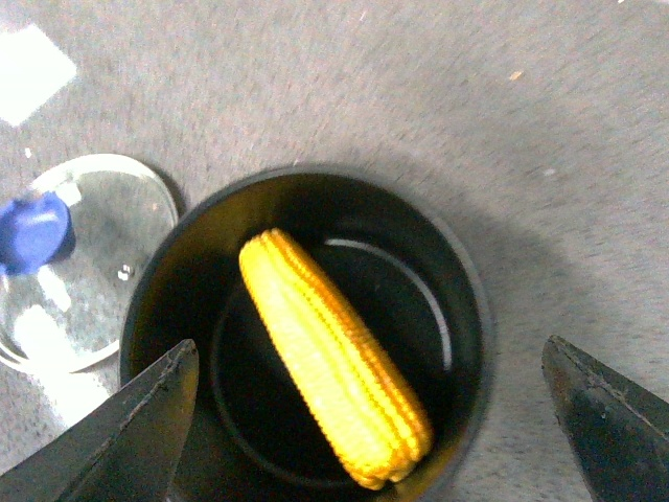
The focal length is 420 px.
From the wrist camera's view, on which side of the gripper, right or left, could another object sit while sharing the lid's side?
Left.
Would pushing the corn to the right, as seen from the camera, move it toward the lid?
No.
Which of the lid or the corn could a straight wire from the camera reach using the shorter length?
The corn.
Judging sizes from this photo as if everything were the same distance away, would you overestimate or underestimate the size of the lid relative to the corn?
Underestimate.
